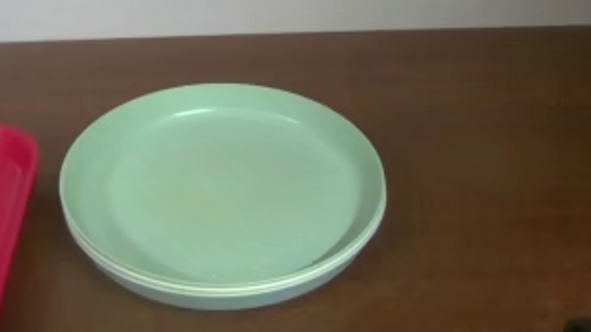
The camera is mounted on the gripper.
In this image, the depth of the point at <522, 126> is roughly 0.484 meters.
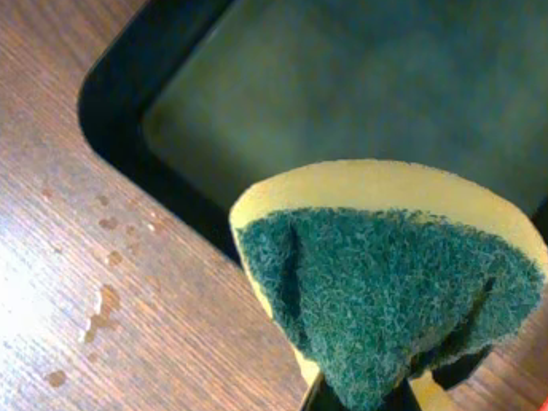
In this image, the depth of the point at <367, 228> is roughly 0.073 meters.
